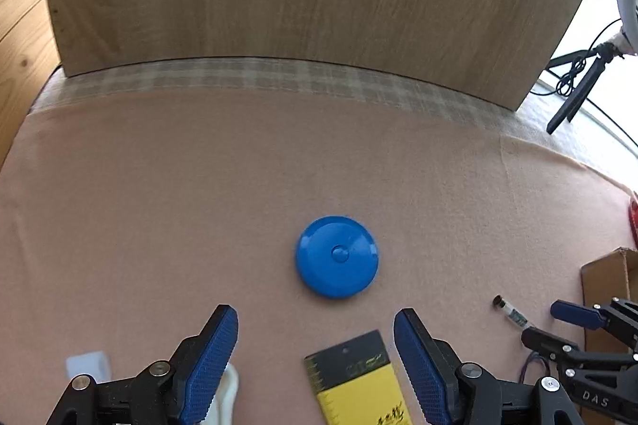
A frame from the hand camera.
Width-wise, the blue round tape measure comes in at 57 mm.
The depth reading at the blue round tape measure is 194 mm.
